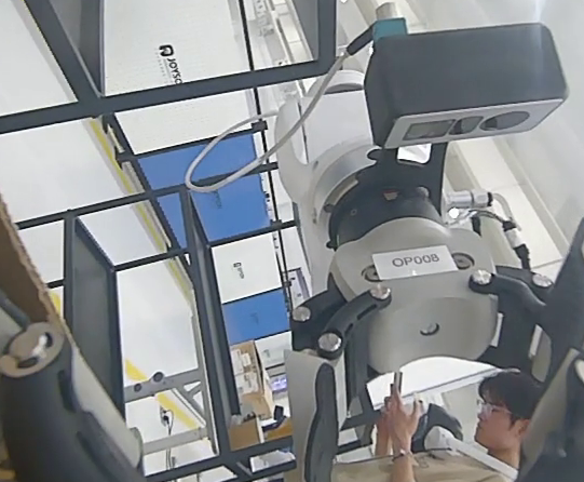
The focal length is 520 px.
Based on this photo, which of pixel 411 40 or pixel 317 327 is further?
pixel 317 327

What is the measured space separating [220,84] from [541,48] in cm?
62.5

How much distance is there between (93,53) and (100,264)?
43.41 inches

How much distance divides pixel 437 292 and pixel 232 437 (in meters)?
1.19

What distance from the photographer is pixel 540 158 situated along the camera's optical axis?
16.099ft

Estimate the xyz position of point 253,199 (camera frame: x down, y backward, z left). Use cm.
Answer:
(-34.3, -428.3, 31.9)

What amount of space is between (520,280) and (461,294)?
0.99 inches

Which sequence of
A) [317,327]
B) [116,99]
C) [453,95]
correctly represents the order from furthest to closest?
[116,99]
[317,327]
[453,95]

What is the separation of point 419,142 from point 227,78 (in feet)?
1.98

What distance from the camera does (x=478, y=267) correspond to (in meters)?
0.22

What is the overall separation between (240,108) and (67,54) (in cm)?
317.7

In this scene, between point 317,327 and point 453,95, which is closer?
point 453,95

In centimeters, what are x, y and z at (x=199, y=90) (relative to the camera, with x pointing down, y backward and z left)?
(-21.6, -73.8, 13.4)

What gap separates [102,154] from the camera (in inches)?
140.18

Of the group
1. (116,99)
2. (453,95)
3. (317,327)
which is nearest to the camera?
(453,95)

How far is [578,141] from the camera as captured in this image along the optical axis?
177.67 inches

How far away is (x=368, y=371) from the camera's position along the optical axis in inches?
8.89

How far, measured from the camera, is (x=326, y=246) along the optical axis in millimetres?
288

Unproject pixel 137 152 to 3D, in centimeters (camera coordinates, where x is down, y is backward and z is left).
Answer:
(-65.8, -389.3, 115.4)

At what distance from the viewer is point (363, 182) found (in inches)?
10.50

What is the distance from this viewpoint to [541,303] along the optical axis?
0.20 metres

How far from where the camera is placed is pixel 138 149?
12.717 ft
